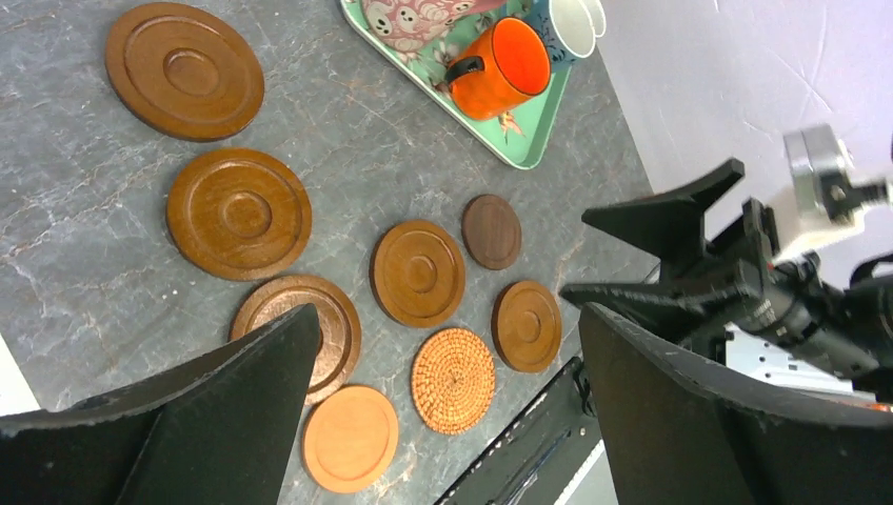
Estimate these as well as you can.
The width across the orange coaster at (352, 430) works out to 0.088m.
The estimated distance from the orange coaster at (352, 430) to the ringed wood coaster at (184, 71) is 0.328m.
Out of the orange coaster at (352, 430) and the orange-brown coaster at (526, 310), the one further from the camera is the orange-brown coaster.
